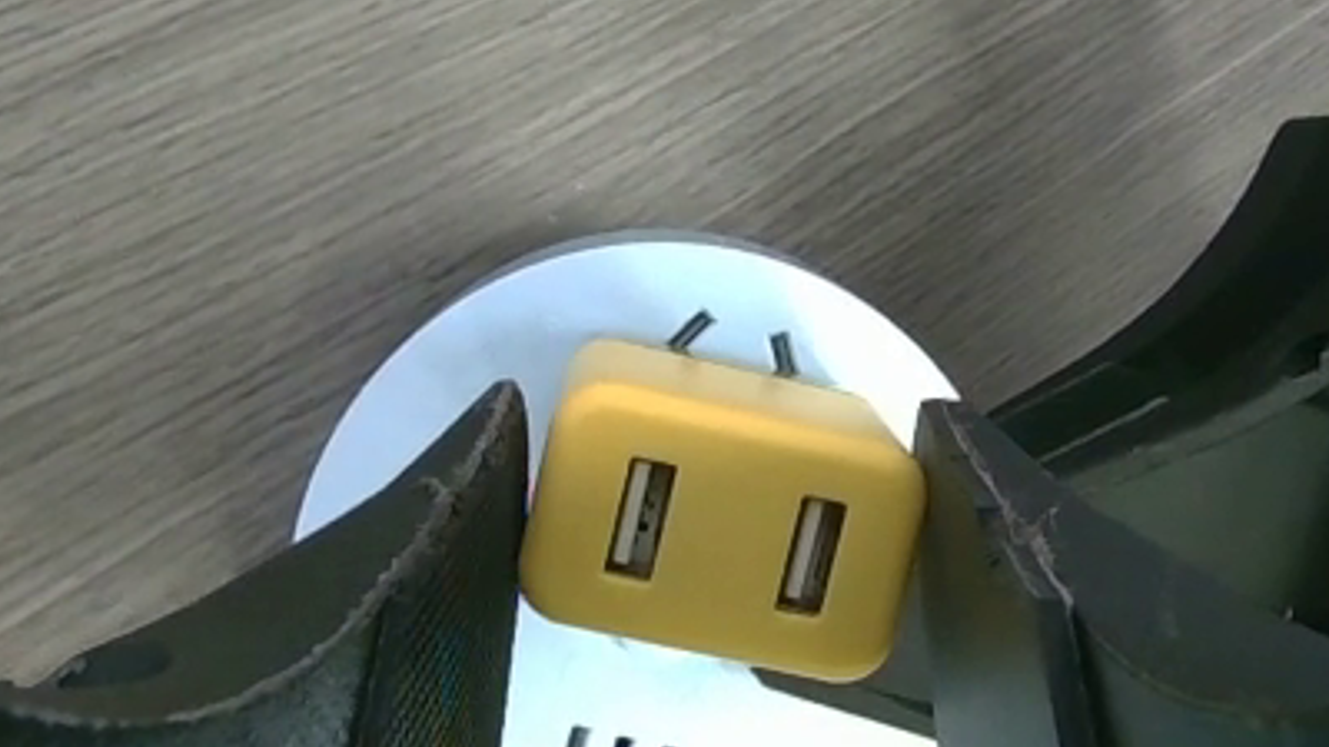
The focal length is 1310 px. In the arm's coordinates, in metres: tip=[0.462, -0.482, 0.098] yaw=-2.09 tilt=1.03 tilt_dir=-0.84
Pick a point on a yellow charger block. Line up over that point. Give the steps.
Yellow charger block: at (729, 509)
Going straight down, the gripper lands at: (734, 419)
Offset right in the image: about -0.009 m
Offset up in the image: about -0.009 m
Image right, in the arm's axes = (cos(yaw), sin(yaw)) = (cos(-2.09), sin(-2.09)) = (-0.496, -0.868)
Image up, in the arm's axes = (-sin(yaw), cos(yaw)) = (0.868, -0.496)
Move = offset right * image right + offset up * image up = -0.009 * (-0.496, -0.868) + (-0.009) * (0.868, -0.496) = (-0.003, 0.012) m
Target = tip + move = (0.462, -0.482) + (-0.003, 0.012) = (0.459, -0.470) m
Distance to move = sqrt((-0.003)^2 + 0.012^2) = 0.012 m
Lined up before the move (within 0.02 m)? 0.012 < 0.02, so yes
